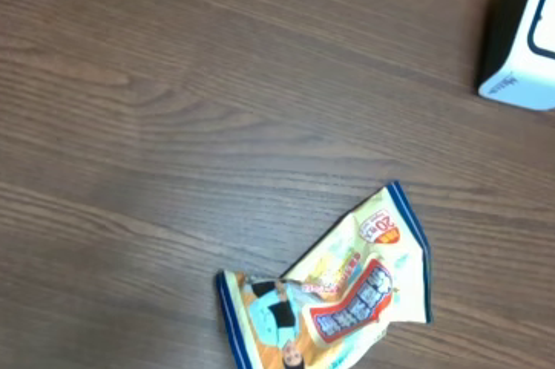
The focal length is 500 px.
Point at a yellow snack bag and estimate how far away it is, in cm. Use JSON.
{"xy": [308, 317], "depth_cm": 41.6}
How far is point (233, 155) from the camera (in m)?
0.459
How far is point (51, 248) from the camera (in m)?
0.429
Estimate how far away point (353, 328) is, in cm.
40.5
